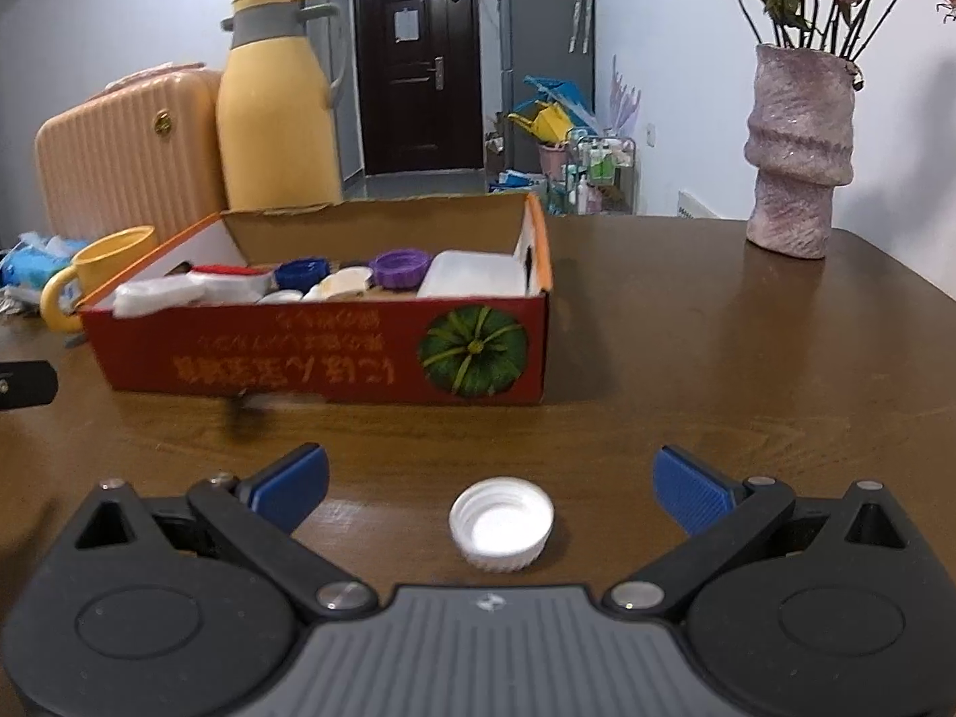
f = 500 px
[request] How broad is the white bottle cap at (501, 525)? I need it in inches. Digits only.
[reply] 1.7
[request] Checking: how far is the brown table at (728, 370) from my camera right now? I need it in inches. Digits only.
[reply] 12.2
